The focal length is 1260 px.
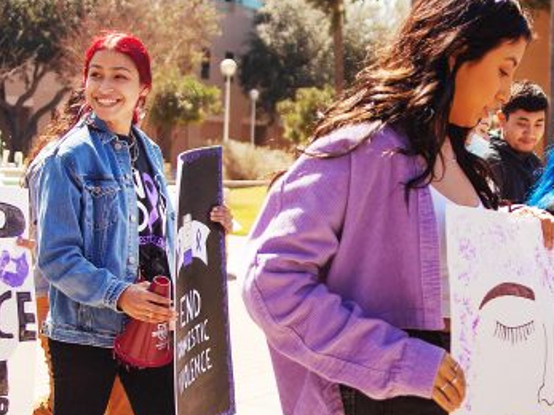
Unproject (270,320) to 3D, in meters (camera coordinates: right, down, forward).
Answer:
(-0.01, 0.23, 2.56)

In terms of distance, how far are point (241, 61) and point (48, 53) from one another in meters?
15.8

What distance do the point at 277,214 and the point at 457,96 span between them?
0.47 meters

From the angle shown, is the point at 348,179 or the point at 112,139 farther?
the point at 112,139

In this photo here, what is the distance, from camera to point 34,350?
13.2 feet

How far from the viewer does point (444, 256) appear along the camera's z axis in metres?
2.67

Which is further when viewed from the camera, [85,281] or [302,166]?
[85,281]

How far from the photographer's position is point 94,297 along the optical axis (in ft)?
13.0

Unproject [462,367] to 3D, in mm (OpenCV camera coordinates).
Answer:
(380, 329, 2546)

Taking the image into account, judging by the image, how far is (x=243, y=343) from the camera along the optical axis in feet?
32.4

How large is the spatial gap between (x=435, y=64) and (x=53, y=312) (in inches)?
76.3

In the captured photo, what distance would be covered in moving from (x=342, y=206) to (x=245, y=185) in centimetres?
3128

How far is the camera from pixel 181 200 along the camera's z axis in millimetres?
4055

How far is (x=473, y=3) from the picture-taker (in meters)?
2.66

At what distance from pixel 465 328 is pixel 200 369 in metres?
1.44

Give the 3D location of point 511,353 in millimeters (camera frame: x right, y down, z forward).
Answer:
(509, 317, 2685)

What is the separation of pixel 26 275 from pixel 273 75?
5630cm

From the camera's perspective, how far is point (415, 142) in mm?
2666

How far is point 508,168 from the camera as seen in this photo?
582 cm

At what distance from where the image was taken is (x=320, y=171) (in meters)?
2.62

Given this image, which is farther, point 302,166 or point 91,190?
point 91,190
